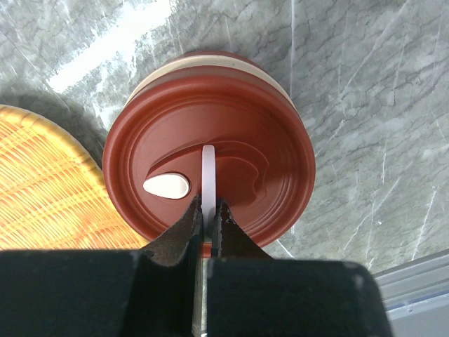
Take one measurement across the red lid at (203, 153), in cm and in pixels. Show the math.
Real span ≈ 10.6 cm
Endpoints: (104, 148), (314, 160)
Span in the image = √((314 - 104)² + (160 - 148)²) = 210 px
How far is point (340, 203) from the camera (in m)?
0.25
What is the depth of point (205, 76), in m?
0.12
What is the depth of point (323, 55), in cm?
18.6
